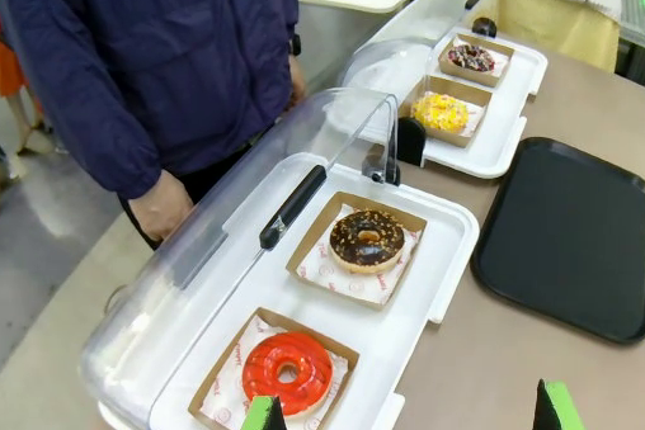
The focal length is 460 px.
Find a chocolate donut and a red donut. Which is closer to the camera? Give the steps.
Chocolate donut: pixel (367, 239), depth: about 57.4 cm
Red donut: pixel (296, 353), depth: about 47.6 cm
Comparison: 47.6 < 57.4
Closer: red donut
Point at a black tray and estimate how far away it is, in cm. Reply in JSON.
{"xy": [568, 247], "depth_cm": 61.4}
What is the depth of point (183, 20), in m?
0.514
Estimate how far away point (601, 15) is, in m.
1.059
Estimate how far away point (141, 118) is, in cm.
59.0
